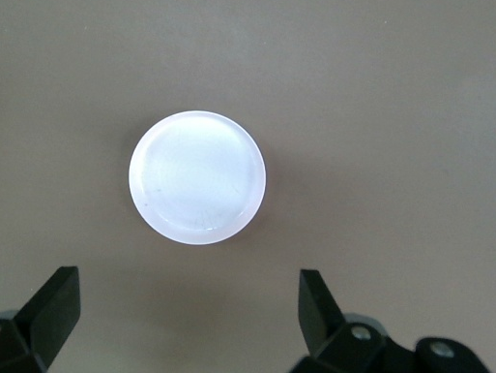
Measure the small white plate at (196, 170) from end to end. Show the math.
Physical size ≈ 18.6 cm
Endpoints: (129, 177), (265, 177)
Size in the image = 265 − 129 = 136 px
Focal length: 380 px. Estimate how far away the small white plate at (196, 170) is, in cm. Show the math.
Distance from the camera = focal length × physical size / size in the image = 380 × 18.6 / 136 = 52.0 cm
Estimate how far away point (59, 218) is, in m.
0.54
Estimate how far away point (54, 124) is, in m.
0.52
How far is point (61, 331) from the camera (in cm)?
13.4
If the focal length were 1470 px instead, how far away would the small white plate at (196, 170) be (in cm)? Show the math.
Distance from the camera = focal length × physical size / size in the image = 1470 × 18.6 / 136 = 201.0 cm
